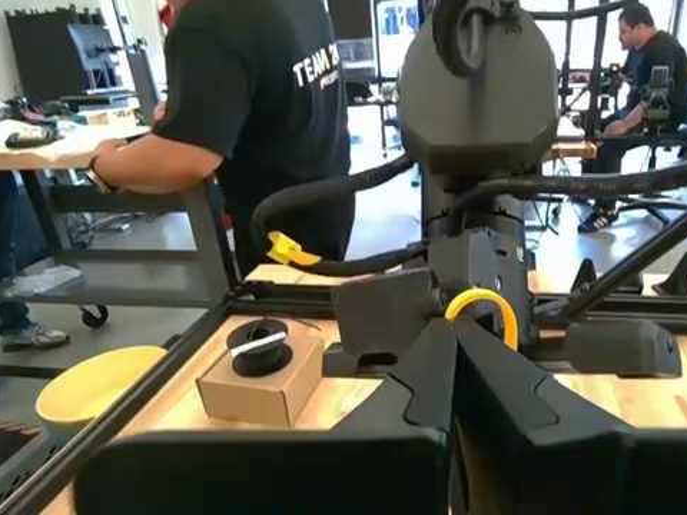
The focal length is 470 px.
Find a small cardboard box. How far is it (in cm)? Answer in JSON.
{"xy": [264, 401], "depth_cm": 48.9}
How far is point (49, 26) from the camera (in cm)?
340.3
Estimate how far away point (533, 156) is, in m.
0.185
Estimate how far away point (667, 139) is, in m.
2.260
